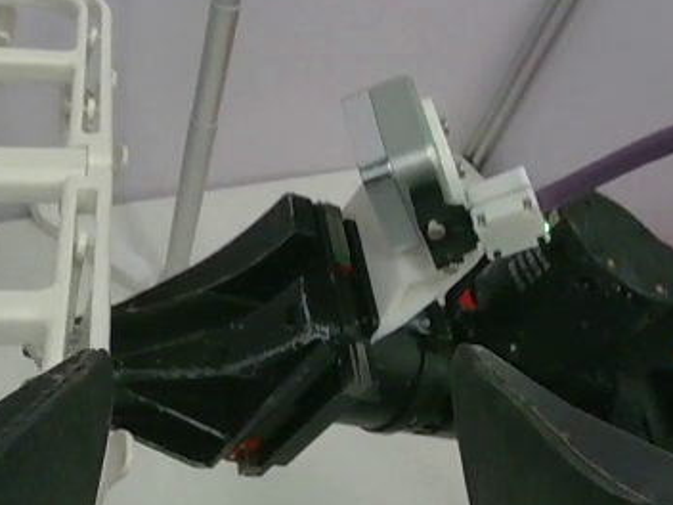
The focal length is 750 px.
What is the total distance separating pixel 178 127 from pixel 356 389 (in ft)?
2.127

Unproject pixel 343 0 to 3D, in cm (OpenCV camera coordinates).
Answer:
(0.6, -27.9, 83.6)

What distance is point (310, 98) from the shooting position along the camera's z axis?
36.26 inches

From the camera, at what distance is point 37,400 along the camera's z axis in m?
0.108

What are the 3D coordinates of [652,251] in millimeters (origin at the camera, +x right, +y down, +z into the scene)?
(115, 0, 283)

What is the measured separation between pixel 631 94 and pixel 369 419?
84.0cm

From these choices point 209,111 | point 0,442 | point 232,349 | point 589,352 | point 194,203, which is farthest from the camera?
point 194,203

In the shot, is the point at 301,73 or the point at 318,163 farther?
the point at 318,163

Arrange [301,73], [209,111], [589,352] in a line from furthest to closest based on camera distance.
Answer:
[301,73] > [209,111] > [589,352]

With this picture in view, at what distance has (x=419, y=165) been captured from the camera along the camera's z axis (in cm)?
21.1

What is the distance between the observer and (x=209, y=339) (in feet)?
0.831

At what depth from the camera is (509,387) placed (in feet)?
0.393

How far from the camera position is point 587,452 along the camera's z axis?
9.3cm

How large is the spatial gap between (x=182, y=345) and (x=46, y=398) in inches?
5.88

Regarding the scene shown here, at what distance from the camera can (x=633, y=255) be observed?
27.5cm

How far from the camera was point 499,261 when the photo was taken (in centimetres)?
28.7

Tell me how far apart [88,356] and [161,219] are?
0.757m

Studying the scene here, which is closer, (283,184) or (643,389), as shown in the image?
(643,389)

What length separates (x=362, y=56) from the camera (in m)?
0.916

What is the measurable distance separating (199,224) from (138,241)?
8.3 cm

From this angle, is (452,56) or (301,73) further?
(452,56)

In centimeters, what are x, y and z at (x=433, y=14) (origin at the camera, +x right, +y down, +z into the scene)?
(11.6, -29.1, 93.1)

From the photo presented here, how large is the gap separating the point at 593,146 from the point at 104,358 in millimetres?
1005
